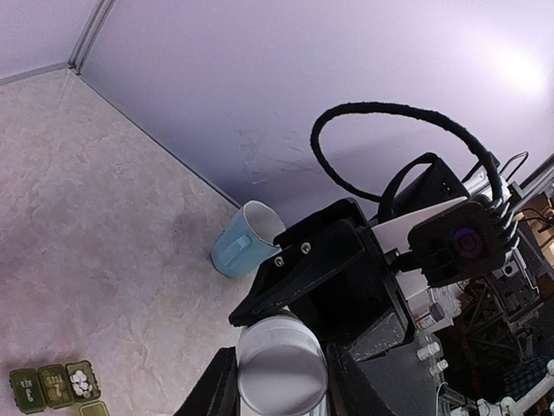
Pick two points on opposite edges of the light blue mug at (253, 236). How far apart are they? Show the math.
Real size ≈ 12.7 cm
Edge pixels: (221, 272), (275, 212)
Apparent size = √((275 − 221)² + (272 − 212)²) = 81 px
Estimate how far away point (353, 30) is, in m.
0.503
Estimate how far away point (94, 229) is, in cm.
36.4
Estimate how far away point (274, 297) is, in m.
0.121
